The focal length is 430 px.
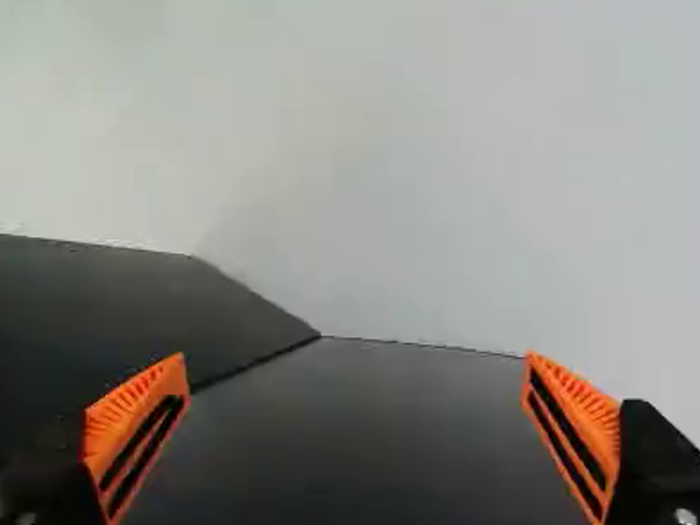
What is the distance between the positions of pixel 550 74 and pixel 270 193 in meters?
0.67

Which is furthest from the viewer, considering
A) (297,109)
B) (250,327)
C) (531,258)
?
(297,109)

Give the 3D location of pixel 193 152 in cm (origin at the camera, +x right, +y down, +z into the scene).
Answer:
(-39.4, -27.8, 108.7)

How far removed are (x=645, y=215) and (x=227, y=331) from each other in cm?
83.0

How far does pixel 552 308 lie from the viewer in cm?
87.6

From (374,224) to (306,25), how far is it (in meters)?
0.51

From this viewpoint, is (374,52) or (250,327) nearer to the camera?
(250,327)

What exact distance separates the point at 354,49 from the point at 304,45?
0.410 feet

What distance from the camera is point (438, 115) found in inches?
37.31

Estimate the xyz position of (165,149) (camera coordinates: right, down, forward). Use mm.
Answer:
(-475, -292, 1107)

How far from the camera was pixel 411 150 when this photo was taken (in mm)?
958

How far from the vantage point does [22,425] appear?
0.31 m

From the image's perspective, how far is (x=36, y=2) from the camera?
1230 millimetres

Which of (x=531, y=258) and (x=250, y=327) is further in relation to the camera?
(x=531, y=258)

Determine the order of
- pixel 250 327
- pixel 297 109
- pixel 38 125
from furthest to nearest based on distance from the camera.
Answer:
1. pixel 38 125
2. pixel 297 109
3. pixel 250 327

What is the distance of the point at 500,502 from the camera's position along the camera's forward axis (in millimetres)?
257

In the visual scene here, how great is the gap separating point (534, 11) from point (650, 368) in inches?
30.49

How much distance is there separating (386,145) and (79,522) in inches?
36.82

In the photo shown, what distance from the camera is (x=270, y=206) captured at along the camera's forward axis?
40.64 inches

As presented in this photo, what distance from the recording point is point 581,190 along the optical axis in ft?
2.87

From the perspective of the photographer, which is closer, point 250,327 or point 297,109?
point 250,327

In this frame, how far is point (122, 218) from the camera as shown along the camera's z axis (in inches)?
44.49

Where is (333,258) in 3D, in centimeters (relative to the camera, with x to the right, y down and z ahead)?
(-3.8, -1.0, 98.9)
